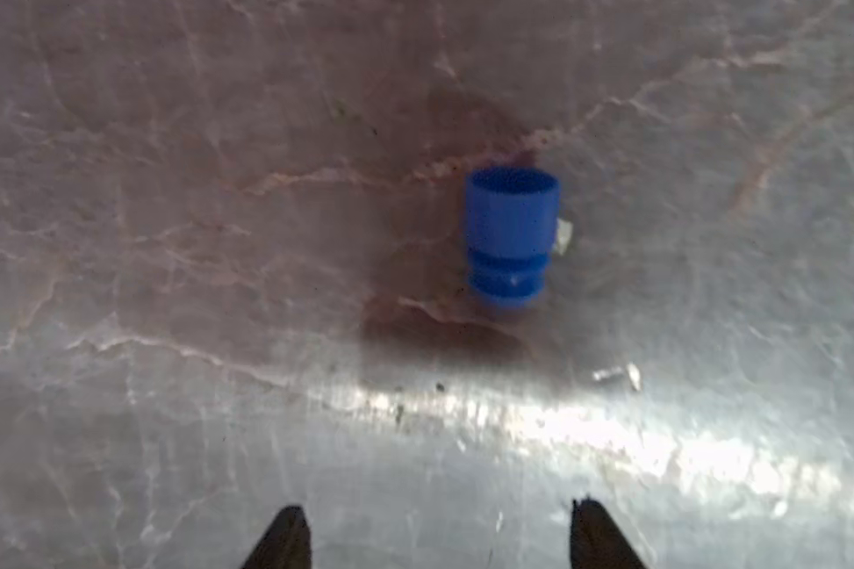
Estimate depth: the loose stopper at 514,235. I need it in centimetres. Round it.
9 cm.
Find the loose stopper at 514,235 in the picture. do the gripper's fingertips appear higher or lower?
Lower.
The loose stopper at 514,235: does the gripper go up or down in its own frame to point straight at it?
Up.
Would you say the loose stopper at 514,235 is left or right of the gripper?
Right.
